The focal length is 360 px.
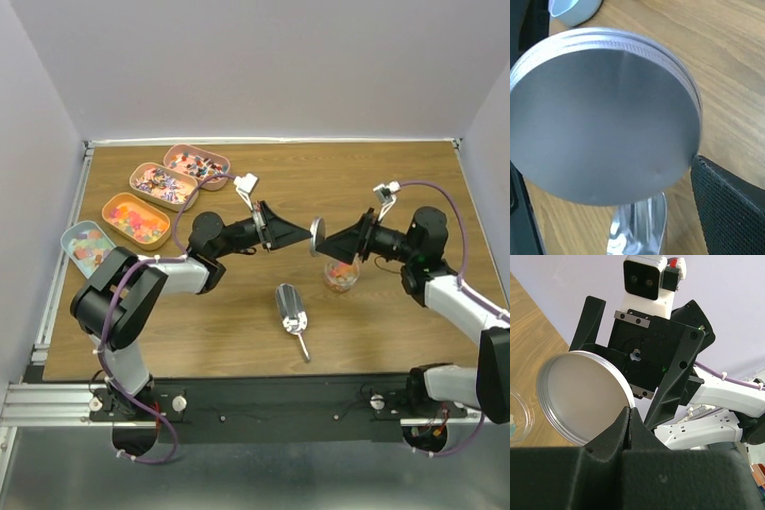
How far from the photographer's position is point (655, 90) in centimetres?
13.1

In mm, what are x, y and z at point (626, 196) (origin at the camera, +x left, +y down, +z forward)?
(5, 31, 162)

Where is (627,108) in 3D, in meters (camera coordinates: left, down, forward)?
(0.004, -0.007, 0.133)

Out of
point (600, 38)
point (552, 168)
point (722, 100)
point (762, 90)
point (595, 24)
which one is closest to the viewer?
point (600, 38)

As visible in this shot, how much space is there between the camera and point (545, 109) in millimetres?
131

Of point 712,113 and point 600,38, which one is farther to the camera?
point 712,113

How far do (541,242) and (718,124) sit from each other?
0.285 meters

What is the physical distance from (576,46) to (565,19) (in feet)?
1.724

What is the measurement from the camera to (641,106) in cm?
13.3

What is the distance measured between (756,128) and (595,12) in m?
0.384

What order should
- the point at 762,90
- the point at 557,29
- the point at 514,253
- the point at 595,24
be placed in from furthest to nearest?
the point at 557,29, the point at 595,24, the point at 514,253, the point at 762,90

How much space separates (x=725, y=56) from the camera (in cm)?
38.3

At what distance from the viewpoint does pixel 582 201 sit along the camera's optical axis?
0.533 ft

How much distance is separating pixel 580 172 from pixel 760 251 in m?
0.083

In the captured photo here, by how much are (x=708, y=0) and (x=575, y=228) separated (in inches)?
12.59

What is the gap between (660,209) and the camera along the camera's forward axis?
0.942 feet

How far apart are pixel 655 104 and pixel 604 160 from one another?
3.3cm

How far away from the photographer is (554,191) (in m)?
0.158

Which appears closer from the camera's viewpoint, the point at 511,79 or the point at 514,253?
the point at 511,79

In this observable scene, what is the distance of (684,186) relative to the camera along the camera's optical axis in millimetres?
354

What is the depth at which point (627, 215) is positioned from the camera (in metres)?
0.306

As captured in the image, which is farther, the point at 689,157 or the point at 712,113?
the point at 712,113

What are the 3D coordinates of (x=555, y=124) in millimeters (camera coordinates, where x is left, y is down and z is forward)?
(32, -1, 135)
